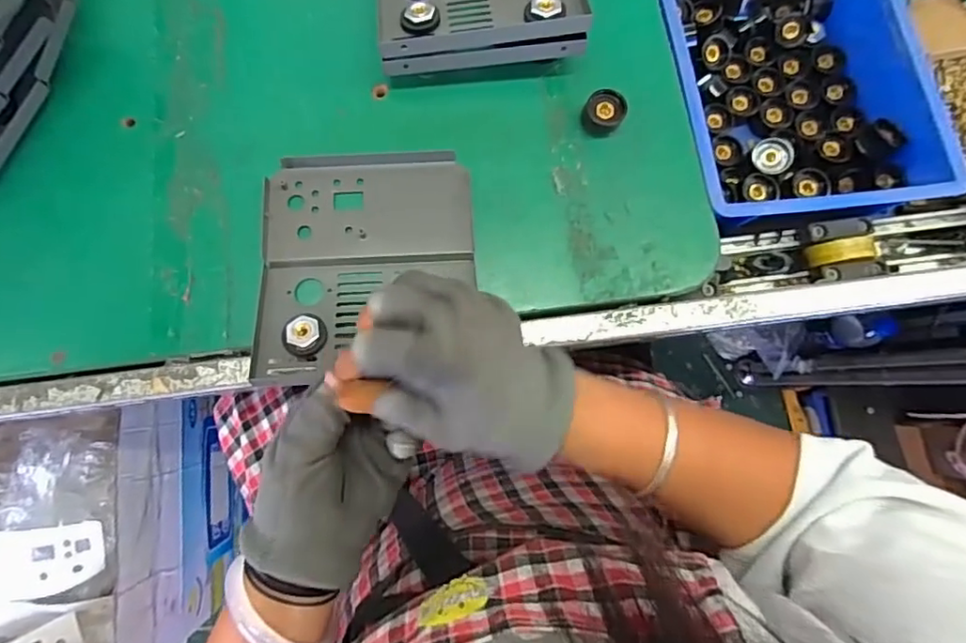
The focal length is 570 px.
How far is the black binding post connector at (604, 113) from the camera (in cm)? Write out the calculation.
Endpoints: (604, 89), (604, 136)
Physical span ≈ 3.7 cm
Span in pixels = 136 − 89 = 47 px
Distance from the camera = focal length × physical span ÷ span in pixels = 570 × 3.7 ÷ 47 = 44.9 cm
